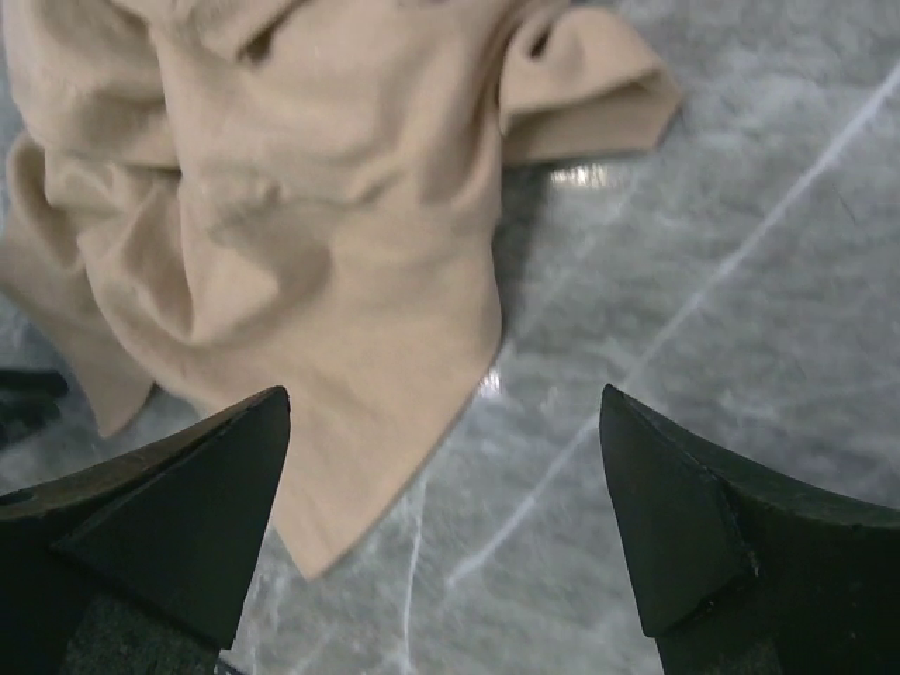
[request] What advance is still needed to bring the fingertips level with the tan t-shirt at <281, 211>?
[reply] About 74 mm, forward only.
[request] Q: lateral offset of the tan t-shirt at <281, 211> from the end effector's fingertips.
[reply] Roughly 58 mm left for the tan t-shirt at <281, 211>.
